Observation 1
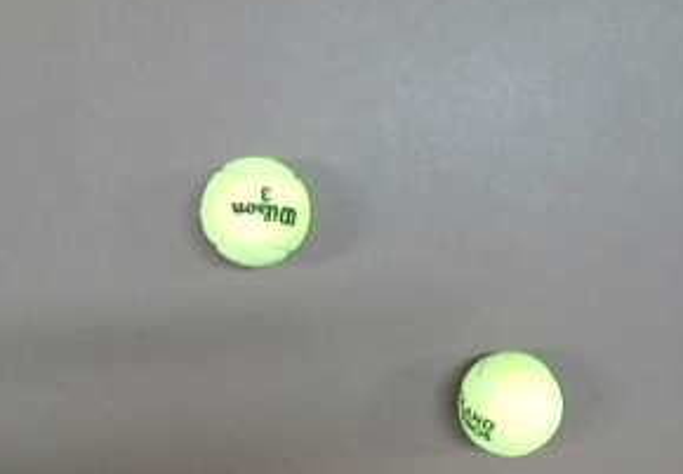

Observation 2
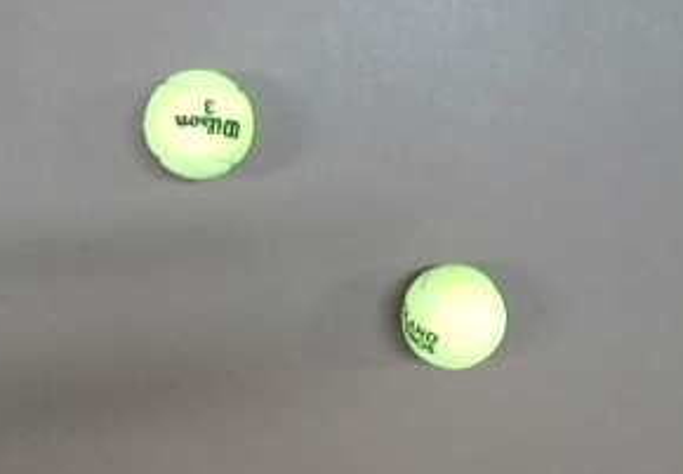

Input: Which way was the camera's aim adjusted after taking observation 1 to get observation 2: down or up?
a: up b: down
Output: b
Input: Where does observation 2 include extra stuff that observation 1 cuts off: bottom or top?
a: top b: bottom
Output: b
